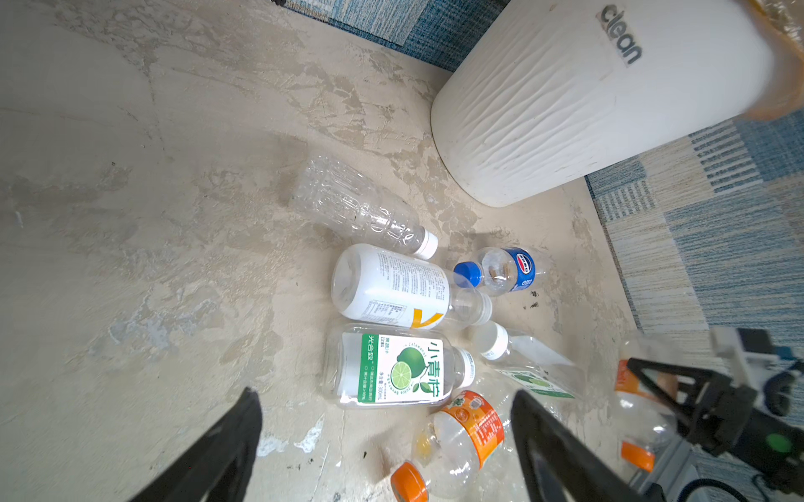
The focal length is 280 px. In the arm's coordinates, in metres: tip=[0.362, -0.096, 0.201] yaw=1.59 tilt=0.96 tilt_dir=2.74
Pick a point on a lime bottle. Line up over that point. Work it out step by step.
Lime bottle: at (386, 364)
Going straight down, the gripper lands at: (281, 378)
Error right in the image ≈ 0.081 m
Error up in the image ≈ 0.010 m
Image right, in the arm's axes = (cos(yaw), sin(yaw)) = (cos(1.59), sin(1.59)) = (-0.019, 1.000)
Image up, in the arm's axes = (-sin(yaw), cos(yaw)) = (-1.000, -0.019)
Move = error right × image right + error up × image up = 0.081 × (-0.019, 1.000) + 0.010 × (-1.000, -0.019) = (-0.012, 0.081) m
Goal = tip + move = (0.362, -0.096) + (-0.012, 0.081) = (0.350, -0.015) m
Distance to move = √((-0.012)² + 0.081²) = 0.082 m
Lined up before moving (within 0.02 m)? 0.082 ≥ 0.02, so no
